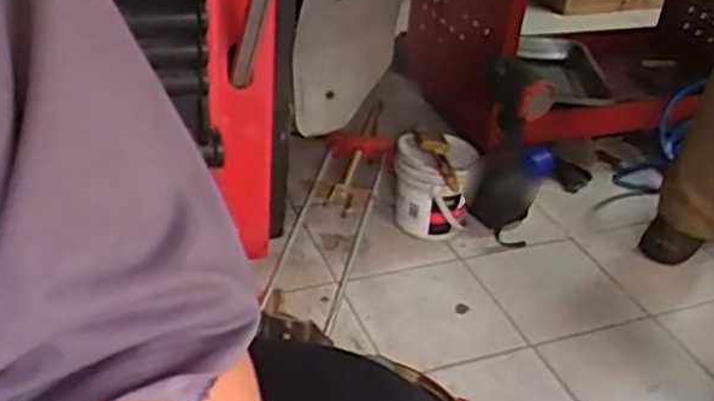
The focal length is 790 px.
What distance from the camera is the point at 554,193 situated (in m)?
1.380

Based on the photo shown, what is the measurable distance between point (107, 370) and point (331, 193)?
3.016ft

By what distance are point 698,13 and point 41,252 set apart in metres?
1.874

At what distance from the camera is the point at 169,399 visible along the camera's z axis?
0.228 meters

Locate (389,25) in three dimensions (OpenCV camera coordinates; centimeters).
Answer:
(4.4, -23.5, 107.1)

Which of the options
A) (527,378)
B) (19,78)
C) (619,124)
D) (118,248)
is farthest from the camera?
(619,124)

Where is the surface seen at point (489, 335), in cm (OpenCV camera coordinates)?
(17.6, 17.9, 104.6)

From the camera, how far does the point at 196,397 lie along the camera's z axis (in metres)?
0.235

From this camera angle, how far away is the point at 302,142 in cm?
134.5

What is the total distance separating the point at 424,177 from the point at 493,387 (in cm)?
32.9

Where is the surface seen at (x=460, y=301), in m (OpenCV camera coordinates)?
(0.145, 0.141, 1.103)

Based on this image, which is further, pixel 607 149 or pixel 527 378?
pixel 607 149

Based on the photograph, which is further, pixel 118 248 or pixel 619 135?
pixel 619 135

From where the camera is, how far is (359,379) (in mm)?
330

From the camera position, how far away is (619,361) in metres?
1.017

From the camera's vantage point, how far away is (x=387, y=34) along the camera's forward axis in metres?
1.071

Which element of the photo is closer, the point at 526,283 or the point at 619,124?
the point at 526,283

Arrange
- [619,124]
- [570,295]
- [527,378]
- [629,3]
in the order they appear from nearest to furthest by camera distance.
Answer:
1. [527,378]
2. [570,295]
3. [619,124]
4. [629,3]

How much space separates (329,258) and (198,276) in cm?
94.6

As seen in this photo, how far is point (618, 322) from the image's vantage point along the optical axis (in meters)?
1.090

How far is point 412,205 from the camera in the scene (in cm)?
118.3

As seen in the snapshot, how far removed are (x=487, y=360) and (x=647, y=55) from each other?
104.0 cm

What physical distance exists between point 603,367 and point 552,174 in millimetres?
459
